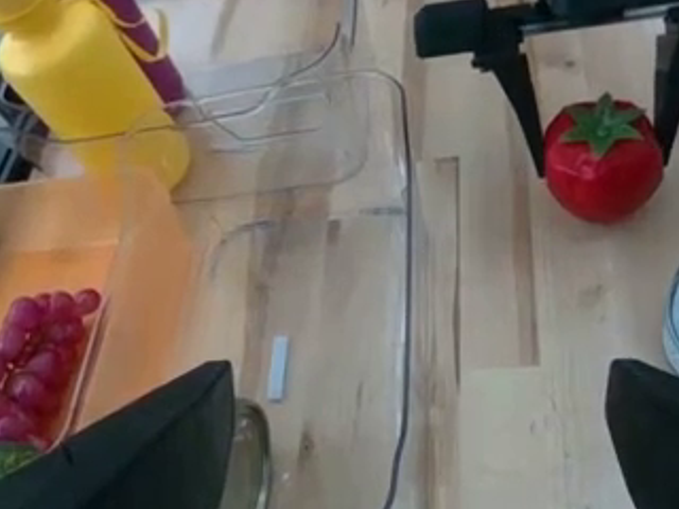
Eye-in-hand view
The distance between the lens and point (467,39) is 14 in.
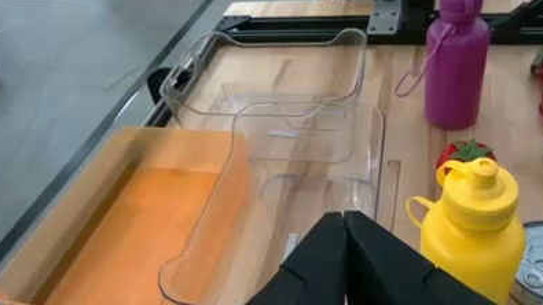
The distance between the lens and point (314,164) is 23 in.
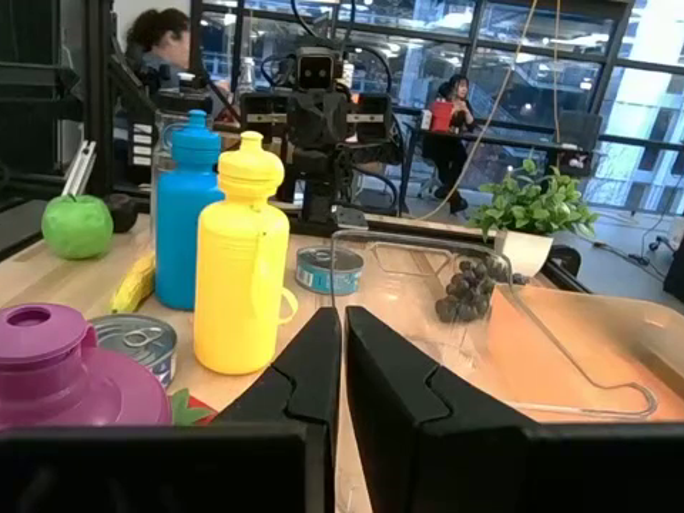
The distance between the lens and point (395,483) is 3 in.
